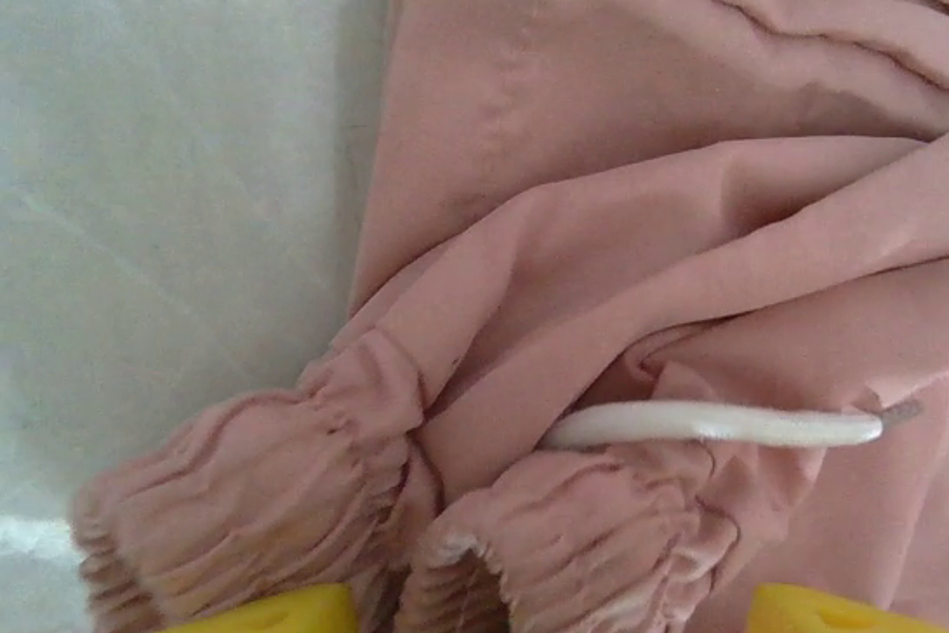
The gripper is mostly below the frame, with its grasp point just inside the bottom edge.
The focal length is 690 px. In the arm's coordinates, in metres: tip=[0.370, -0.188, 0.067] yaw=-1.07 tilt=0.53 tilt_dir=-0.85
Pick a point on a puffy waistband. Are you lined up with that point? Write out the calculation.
Puffy waistband: at (244, 484)
Spot straight below the gripper: (552, 620)
Error right in the image ≈ -0.034 m
Error up in the image ≈ 0.022 m
Image right, in the arm's axes = (cos(yaw), sin(yaw)) = (cos(-1.07), sin(-1.07)) = (0.480, -0.877)
Image up, in the arm's axes = (-sin(yaw), cos(yaw)) = (0.877, 0.480)
Move = error right × image right + error up × image up = -0.034 × (0.480, -0.877) + 0.022 × (0.877, 0.480) = (0.003, 0.040) m
Goal = tip + move = (0.370, -0.188) + (0.003, 0.040) = (0.373, -0.148) m
Length of the move = √(0.003² + 0.040²) = 0.040 m
Lined up (within 0.02 m)? 0.040 ≥ 0.02, so no
